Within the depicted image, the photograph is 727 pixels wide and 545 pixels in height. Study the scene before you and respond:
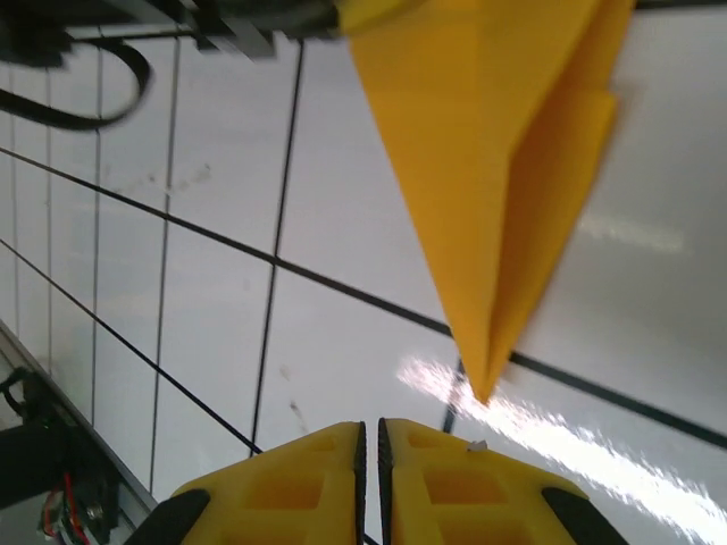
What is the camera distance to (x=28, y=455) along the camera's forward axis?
0.36 m

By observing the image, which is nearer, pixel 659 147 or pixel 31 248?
pixel 659 147

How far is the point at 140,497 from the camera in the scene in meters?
0.33

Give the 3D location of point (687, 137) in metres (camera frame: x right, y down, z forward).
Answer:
(0.079, -0.034, 0.108)

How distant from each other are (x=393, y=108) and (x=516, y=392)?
0.10 meters

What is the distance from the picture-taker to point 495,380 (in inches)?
5.53

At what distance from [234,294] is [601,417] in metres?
0.17

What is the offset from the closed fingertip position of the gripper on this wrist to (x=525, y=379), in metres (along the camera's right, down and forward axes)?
(0.048, -0.002, 0.046)

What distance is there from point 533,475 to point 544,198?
8.6 centimetres

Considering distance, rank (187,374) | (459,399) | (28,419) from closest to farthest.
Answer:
(459,399) → (187,374) → (28,419)

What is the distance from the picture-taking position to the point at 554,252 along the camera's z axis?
12.8 centimetres

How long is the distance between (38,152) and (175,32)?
0.24 metres

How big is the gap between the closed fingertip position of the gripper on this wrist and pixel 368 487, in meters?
0.10

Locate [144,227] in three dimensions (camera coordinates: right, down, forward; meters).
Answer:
(-0.139, -0.032, 0.284)

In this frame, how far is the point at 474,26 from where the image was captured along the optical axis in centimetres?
13.8

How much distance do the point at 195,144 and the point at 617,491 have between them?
23.8 centimetres

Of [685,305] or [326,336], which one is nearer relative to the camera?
[685,305]

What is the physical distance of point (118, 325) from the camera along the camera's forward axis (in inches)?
12.71

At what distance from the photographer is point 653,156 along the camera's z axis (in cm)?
11.3

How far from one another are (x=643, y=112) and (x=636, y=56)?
0.048ft

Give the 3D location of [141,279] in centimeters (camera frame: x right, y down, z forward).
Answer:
(-14.6, 0.2, 29.4)

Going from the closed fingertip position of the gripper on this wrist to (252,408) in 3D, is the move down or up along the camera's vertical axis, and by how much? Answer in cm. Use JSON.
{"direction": "down", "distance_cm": 3.3}

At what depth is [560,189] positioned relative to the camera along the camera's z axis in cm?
12.6

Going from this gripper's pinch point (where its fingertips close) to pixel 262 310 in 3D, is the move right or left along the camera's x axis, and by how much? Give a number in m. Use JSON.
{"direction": "left", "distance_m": 0.051}

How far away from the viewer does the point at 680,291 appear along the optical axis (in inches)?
4.41

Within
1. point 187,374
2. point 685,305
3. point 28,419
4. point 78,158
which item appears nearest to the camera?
point 685,305

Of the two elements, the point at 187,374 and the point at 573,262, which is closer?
the point at 573,262
